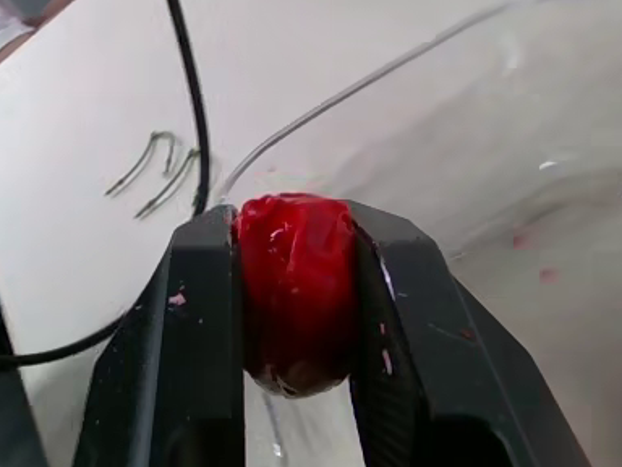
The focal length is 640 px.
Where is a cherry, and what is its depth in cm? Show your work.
Location: (293, 294)
Edges: (295, 193), (300, 396)
Size in pixels = √((300 − 295)² + (396 − 193)²) = 203 px
Real size ≈ 2.6 cm
Depth = focal length × real size ÷ size in pixels = 640 × 2.6 ÷ 203 = 8.2 cm
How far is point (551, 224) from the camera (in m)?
0.222
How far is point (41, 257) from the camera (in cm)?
38.9
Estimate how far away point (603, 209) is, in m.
0.214
